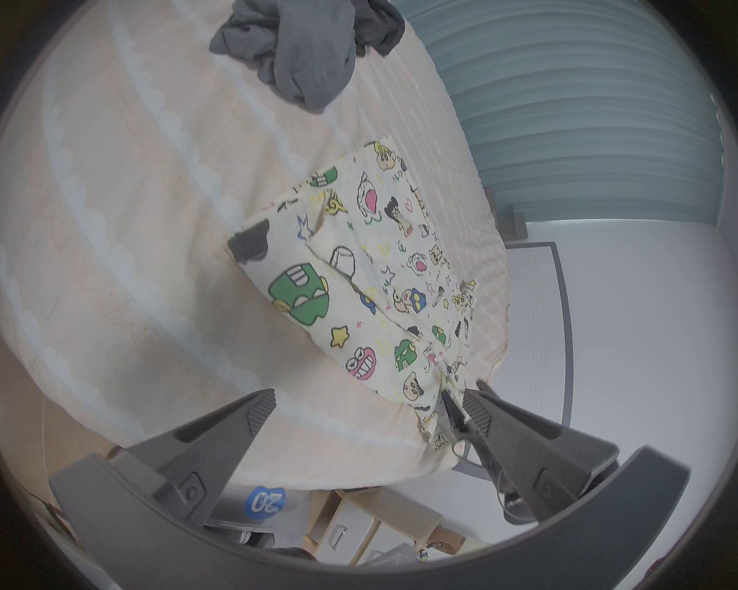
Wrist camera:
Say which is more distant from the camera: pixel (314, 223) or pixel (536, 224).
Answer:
That's pixel (536, 224).
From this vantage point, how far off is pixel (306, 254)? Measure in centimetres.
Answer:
I'd say 13.4 cm.
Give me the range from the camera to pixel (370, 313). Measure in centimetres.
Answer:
19.9 cm or so.
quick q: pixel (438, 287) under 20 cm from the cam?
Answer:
nope
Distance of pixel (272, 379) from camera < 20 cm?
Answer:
yep
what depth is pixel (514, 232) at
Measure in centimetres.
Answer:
Roughly 125.0 cm.
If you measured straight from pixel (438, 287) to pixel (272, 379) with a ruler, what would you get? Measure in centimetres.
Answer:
Approximately 32.6 cm.
